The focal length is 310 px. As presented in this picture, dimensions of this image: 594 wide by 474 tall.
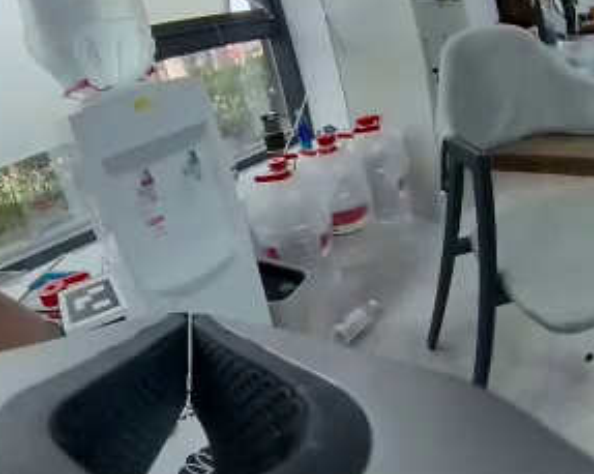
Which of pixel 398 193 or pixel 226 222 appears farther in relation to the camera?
pixel 398 193

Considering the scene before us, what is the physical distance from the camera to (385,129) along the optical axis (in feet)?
4.55

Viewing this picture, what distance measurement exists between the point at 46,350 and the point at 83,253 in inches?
43.78

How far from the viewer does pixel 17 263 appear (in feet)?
2.76

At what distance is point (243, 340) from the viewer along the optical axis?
0.10 meters

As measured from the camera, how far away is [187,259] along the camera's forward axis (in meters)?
0.65

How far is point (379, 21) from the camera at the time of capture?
1.14m

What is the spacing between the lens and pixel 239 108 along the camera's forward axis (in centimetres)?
152.0

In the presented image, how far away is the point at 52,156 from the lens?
0.90m

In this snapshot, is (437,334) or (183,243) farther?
(437,334)

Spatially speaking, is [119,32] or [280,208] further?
[280,208]

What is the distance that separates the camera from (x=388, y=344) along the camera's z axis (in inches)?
37.79

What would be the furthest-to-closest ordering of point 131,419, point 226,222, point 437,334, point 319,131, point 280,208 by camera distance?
point 319,131, point 280,208, point 437,334, point 226,222, point 131,419

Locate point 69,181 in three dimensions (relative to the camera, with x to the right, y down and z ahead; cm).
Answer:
(-86.6, -18.5, 97.7)

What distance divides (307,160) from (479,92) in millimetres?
602

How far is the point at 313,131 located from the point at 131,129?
4.318 feet

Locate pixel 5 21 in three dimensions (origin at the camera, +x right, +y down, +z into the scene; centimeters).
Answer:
(-98.7, -73.0, 59.5)

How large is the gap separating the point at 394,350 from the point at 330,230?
43.5cm

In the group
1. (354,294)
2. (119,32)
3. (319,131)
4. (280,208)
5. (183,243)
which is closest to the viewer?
(119,32)

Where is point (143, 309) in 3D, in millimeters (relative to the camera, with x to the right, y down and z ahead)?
(-298, 159, 589)

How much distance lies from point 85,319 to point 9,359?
22.5 cm

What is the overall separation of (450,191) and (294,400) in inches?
22.80

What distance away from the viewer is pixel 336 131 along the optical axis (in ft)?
5.07
